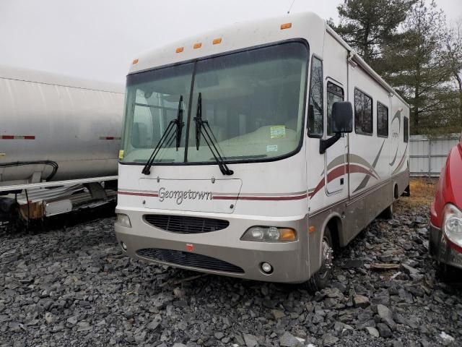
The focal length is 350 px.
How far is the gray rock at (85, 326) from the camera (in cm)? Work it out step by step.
Edges: (78, 327), (92, 327)
Real span ~ 13.9 cm
Apparent span = 92 - 78 = 14 px
Depth = focal length * real span / apparent span = 350 * 13.9 / 14 = 347.5 cm
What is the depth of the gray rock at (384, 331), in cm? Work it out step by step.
Edges: (376, 323), (391, 336)
Real span ~ 16.9 cm
Apparent span = sqrt((391 - 376)**2 + (336 - 323)**2) = 20 px
Depth = focal length * real span / apparent span = 350 * 16.9 / 20 = 295.7 cm
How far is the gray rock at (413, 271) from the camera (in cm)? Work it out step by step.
Edges: (403, 263), (420, 279)
Real span ~ 29.3 cm
Apparent span = sqrt((420 - 403)**2 + (279 - 263)**2) = 23 px
Depth = focal length * real span / apparent span = 350 * 29.3 / 23 = 445.9 cm
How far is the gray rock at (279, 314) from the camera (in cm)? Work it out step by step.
Edges: (272, 314), (285, 314)
Real span ~ 13.2 cm
Apparent span = 285 - 272 = 13 px
Depth = focal length * real span / apparent span = 350 * 13.2 / 13 = 355.4 cm
